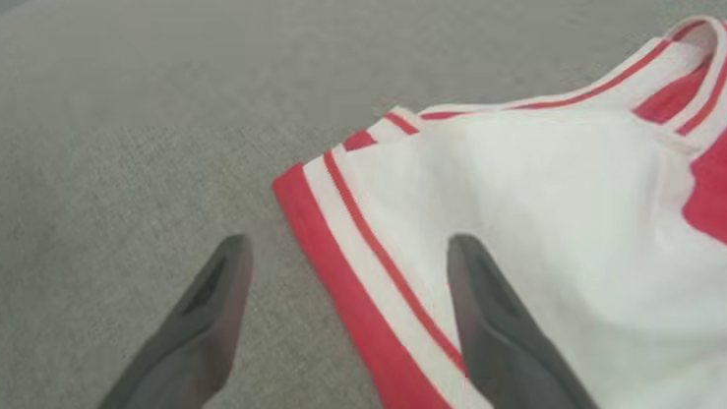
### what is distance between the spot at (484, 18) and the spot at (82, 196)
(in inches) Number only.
8.8

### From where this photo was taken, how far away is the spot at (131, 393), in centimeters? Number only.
6.6

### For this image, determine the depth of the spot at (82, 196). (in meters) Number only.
0.219

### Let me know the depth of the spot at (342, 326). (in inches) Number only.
6.4

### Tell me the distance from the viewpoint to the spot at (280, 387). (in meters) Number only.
0.153

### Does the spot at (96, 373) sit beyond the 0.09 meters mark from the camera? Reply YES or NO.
YES.

